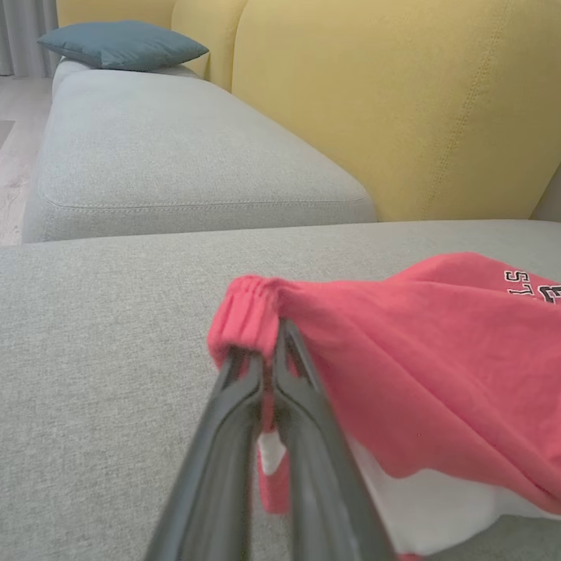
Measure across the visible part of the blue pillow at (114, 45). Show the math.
True span ≈ 60.8 cm
Endpoints: (43, 45), (202, 45)
Span in pixels = 202 − 43 = 159 px
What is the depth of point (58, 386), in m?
0.206
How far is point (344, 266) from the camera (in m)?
0.344
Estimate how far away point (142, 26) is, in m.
1.505
